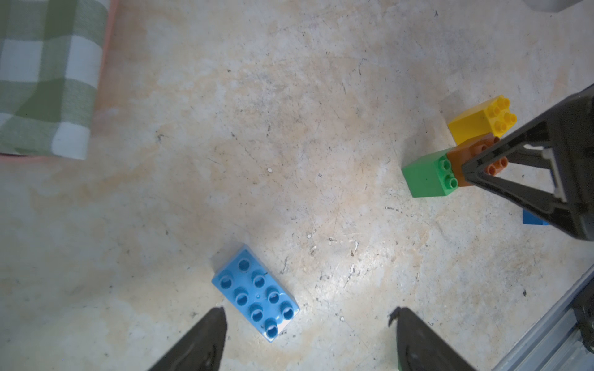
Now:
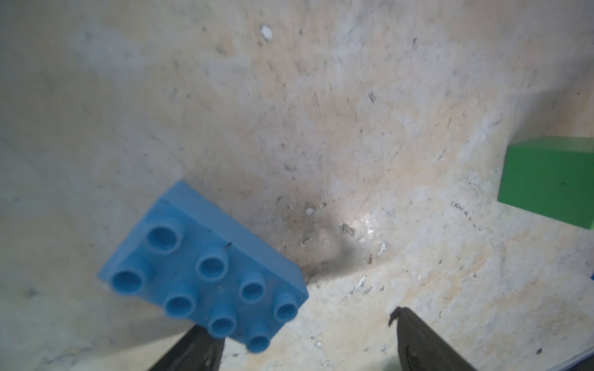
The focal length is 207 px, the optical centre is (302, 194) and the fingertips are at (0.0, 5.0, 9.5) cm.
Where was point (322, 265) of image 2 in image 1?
[326, 264]
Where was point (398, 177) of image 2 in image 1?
[348, 204]
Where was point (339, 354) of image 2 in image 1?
[358, 324]
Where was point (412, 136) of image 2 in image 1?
[346, 183]
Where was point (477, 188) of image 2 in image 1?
[396, 195]
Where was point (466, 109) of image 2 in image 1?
[368, 162]
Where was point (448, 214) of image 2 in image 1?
[386, 214]
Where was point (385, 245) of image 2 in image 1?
[357, 242]
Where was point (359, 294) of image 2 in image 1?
[354, 277]
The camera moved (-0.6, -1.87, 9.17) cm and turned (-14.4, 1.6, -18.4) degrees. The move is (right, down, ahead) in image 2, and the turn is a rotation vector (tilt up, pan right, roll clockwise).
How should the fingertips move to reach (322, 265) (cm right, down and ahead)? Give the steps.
Same point in image 1: (326, 264)
Lens distortion: small
Without the rotation = (326, 264) rotated by (14.4, -1.6, 18.4) degrees = (305, 213)
Shift in y = 213 - 265 = -52 px
Pixels from centre = 213 - 194 = 19 px
Depth = (focal length · move down - pixels from centre · move ahead) / shift = (207 · (-1.87) - 19 · 9.17) / (-52) = (-387.09 - 174.23) / (-52) = -561.32 / (-52) = 10.8 cm
Right of the camera ≈ 1.0 cm
Down from the camera ≈ 3.5 cm
Offset = (right, down, depth) - fingertips = (1.0, 3.5, 10.8) - (0.0, 5.0, 9.5) = (1.0, -1.5, 1.3) cm
Is that point where the fingertips would close? no
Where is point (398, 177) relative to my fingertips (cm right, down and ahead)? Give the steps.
Same point in image 1: (348, 204)
Lens distortion: small
Without the rotation = (348, 204) rotated by (14.4, -1.6, 18.4) degrees = (345, 166)
Shift in x = 345 - 398 = -53 px
Pixels from centre = 345 - 302 = 43 px
Depth = (focal length · move right - pixels from centre · move ahead) / shift = (207 · (-0.6) - 43 · 9.17) / (-53) = (-124.2 - 394.31) / (-53) = -518.51 / (-53) = 9.8 cm
Right of the camera = (x - centre x) · depth / focal length = (398 - 302) · 9.8 / 207 = 4.5 cm
Down from the camera = (y - centre y) · depth / focal length = (177 - 194) · 9.8 / 207 = -0.8 cm
Offset = (right, down, depth) - fingertips = (4.5, -0.8, 9.8) - (0.0, 5.0, 9.5) = (4.5, -5.8, 0.3) cm
Is that point where the fingertips would close? no
